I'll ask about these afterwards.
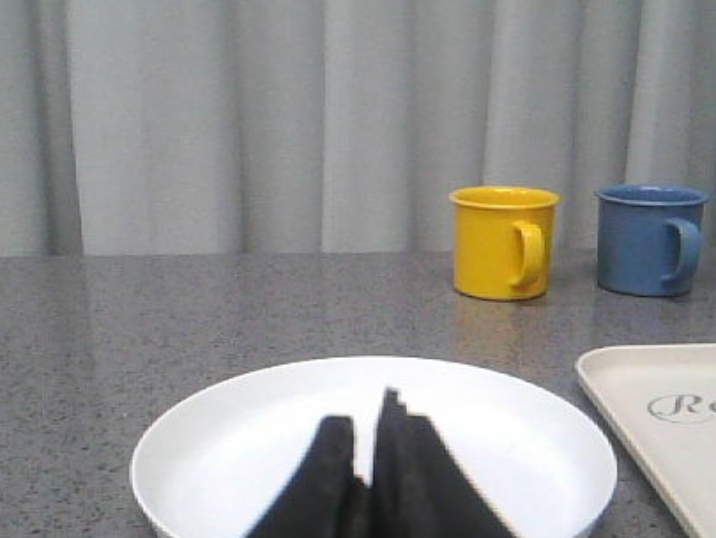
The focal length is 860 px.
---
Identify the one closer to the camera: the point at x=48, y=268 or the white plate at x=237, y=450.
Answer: The white plate at x=237, y=450
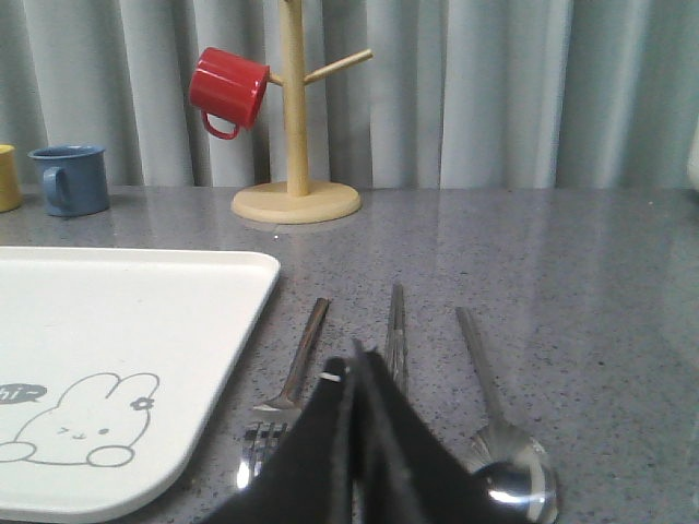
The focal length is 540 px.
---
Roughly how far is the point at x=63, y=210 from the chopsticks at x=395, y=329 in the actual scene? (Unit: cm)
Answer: 43.9 centimetres
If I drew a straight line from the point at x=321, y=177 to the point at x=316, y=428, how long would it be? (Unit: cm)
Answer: 64.8 centimetres
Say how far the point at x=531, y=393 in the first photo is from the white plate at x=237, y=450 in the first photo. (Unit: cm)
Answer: 13.4 centimetres
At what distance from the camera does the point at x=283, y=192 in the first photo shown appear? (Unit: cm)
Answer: 73.9 centimetres
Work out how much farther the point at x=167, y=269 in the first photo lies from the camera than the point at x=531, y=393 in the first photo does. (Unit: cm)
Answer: 29.6 centimetres
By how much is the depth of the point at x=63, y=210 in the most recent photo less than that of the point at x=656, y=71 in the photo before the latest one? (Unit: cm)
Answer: 11.8 centimetres
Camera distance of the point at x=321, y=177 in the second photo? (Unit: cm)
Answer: 71.9 centimetres
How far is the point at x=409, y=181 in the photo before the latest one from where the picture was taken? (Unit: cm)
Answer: 73.5 centimetres
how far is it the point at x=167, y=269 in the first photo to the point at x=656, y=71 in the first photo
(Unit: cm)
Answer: 43.3 centimetres
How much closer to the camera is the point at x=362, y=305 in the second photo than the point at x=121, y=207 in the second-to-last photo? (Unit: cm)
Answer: 33.5 centimetres
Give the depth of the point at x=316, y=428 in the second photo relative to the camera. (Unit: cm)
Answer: 8.3 centimetres
